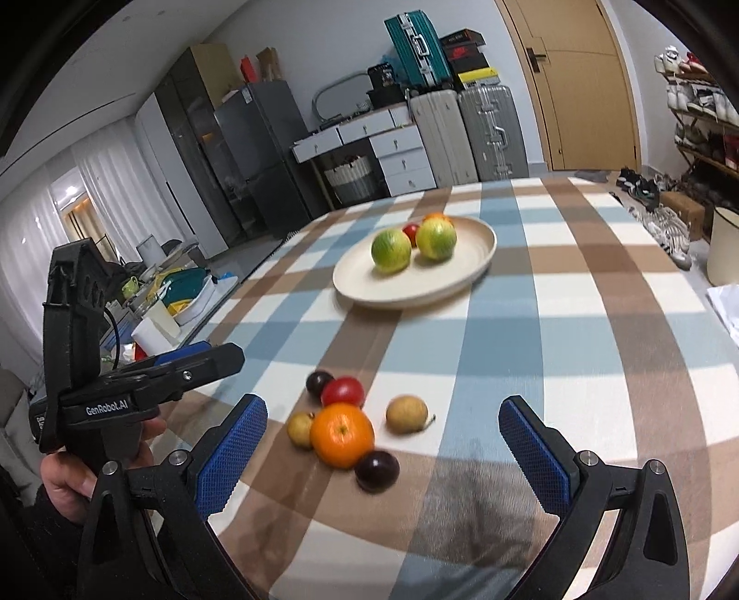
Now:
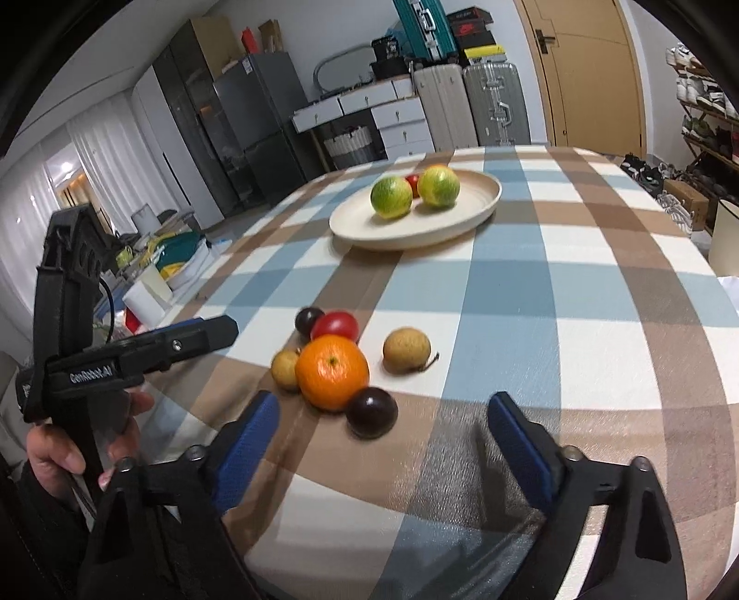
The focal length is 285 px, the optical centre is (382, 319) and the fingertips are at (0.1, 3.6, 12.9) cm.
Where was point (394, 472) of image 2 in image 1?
[397, 519]
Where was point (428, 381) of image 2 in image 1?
[426, 440]
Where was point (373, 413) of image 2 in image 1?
[378, 471]
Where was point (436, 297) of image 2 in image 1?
[433, 359]
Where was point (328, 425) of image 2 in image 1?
[339, 479]
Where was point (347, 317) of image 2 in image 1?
[352, 383]
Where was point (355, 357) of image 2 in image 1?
[362, 422]
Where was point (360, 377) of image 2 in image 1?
[367, 441]
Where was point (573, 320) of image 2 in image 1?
[560, 378]
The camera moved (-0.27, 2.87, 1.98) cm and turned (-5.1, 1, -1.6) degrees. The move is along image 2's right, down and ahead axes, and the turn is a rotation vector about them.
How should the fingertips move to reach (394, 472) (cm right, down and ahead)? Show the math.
In image 1: (397, 519)
Lens distortion: too large to triangulate
Estimated depth ~ 12.4 cm
Right of the camera ~ 0.6 cm
Down from the camera ~ 7.4 cm
From the fingertips = (right, down, depth) - fingertips = (0.6, 7.4, 12.4) - (0.1, 3.6, 12.9) = (0.5, 3.8, -0.5) cm
Would the fingertips close on that exact spot? no
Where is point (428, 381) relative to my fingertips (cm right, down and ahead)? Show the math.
In image 1: (426, 440)
Lens distortion: too large to triangulate
Estimated depth ~ 15.7 cm
Right of the camera = (x - centre x) * depth / focal length = (428 - 382) * 15.7 / 285 = 2.5 cm
Down from the camera = (y - centre y) * depth / focal length = (381 - 319) * 15.7 / 285 = 3.4 cm
From the fingertips = (right, down, depth) - fingertips = (2.5, 3.4, 15.7) - (0.1, 3.6, 12.9) = (2.4, -0.2, 2.8) cm
Would the fingertips close on that exact spot? no
